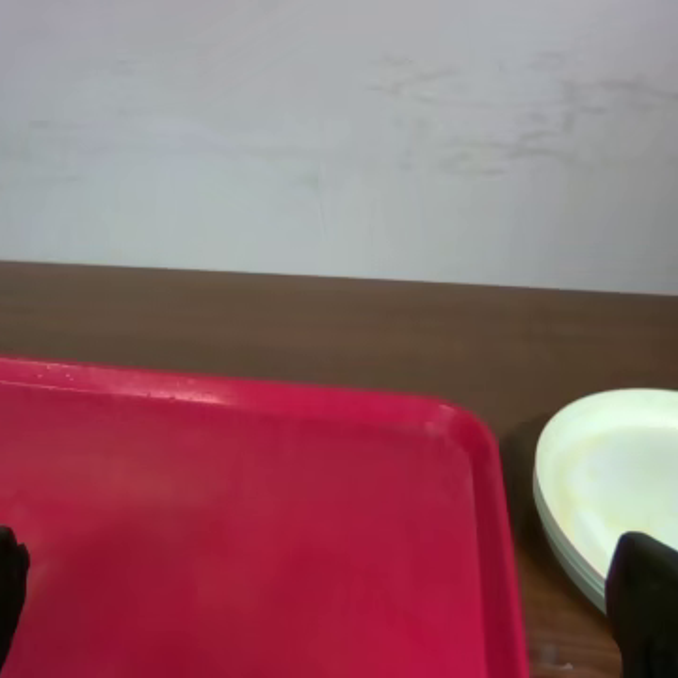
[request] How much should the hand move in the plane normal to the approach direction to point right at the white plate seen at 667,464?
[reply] right by 0.206 m and down by 0.144 m
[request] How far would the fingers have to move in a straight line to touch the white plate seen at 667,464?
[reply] 0.334 m
